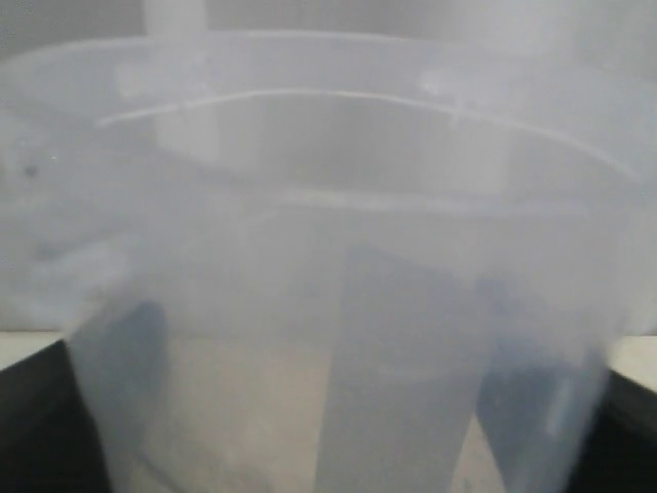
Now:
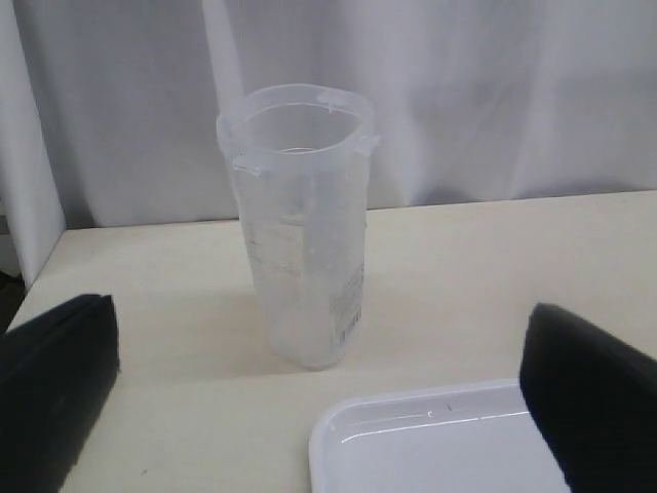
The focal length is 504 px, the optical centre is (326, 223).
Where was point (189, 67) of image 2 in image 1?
[94, 21]
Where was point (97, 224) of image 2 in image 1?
out of view
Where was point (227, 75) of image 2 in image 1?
[175, 51]
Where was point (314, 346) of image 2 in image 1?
out of view
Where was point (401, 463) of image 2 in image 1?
out of view
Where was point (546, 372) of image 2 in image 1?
on the gripper
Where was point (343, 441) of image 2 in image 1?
out of view
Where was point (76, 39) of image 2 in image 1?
out of view
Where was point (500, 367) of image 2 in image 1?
out of view
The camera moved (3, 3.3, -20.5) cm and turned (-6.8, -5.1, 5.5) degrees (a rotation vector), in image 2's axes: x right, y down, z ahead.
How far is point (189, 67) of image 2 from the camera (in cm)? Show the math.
In image 1: (94, 21)
Lens distortion: small
With the camera's turn undone = (94, 21) rotated by (6.8, 5.1, -5.5) degrees = (115, -21)
Parallax in y = -21 - 67 = -88 px
Pixels from centre = -21 - 223 = -244 px
Depth = (focal length · move down - pixels from centre · move ahead) / parallax = (504 · 3.3 - (-244) · (-20.5)) / (-88) = (1663.2 - 5002) / (-88) = -3338.8 / (-88) = 37.9 cm
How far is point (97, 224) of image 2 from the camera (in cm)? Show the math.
In image 1: out of view, so can't triangulate
Depth by eye ≈ 47.4 cm
